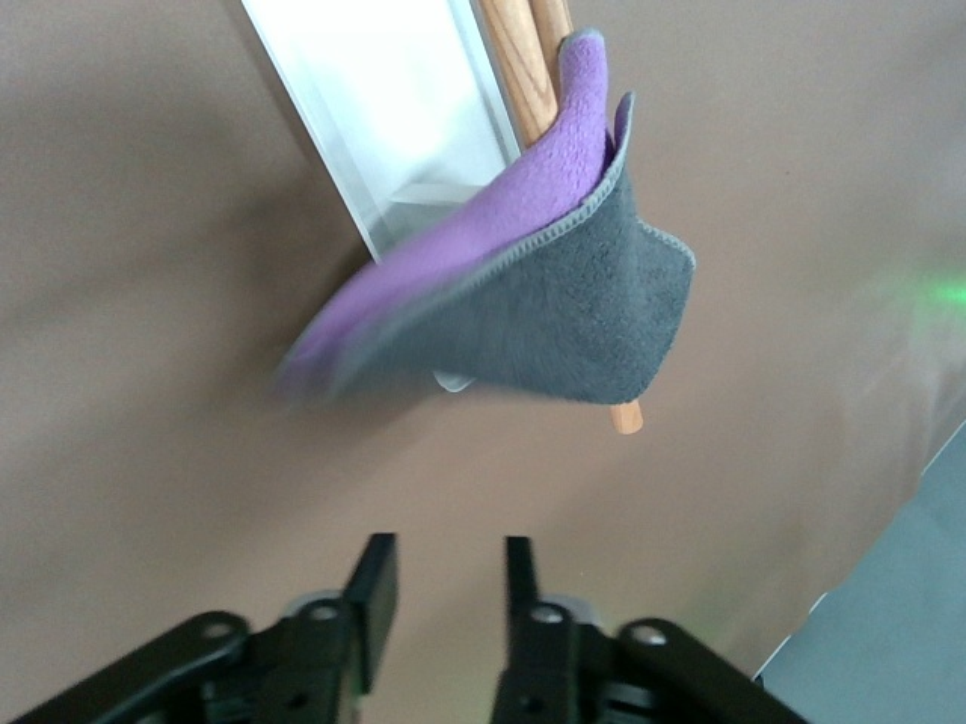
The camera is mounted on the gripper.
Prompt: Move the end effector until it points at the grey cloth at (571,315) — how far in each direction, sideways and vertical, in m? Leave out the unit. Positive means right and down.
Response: [0.044, -0.077]

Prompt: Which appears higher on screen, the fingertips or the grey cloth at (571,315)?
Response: the grey cloth at (571,315)

